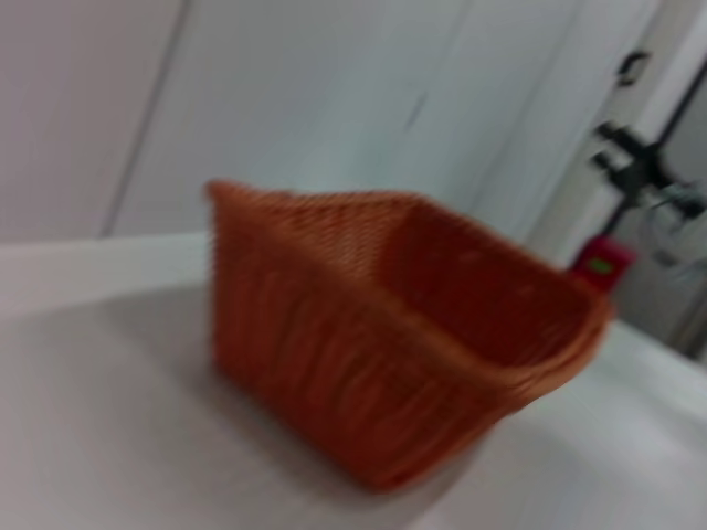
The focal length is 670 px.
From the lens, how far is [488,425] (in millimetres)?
317

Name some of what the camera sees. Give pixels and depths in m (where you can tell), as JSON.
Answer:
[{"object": "dark stand", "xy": [646, 166]}, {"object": "basket", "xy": [387, 332], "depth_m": 0.305}]

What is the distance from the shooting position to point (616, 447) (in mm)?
547

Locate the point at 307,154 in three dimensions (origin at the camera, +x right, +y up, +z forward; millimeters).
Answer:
(-38, 114, 672)

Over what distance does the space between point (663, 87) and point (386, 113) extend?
0.632 metres

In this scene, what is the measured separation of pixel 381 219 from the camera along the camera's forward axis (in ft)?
1.874

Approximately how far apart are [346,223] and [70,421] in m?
0.272

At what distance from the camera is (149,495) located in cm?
29.5

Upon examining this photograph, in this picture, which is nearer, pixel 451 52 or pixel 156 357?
pixel 156 357

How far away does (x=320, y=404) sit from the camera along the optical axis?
0.351 m

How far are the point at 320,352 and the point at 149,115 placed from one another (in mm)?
245

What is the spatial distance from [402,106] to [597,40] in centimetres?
55.6

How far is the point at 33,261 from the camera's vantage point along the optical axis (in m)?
0.441

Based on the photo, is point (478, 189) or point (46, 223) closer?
point (46, 223)

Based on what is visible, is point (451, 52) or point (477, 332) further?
point (451, 52)

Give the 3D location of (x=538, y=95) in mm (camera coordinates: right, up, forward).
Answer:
(312, 281, 1101)

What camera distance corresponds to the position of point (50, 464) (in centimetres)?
28.8

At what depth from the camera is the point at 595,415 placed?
23.37 inches
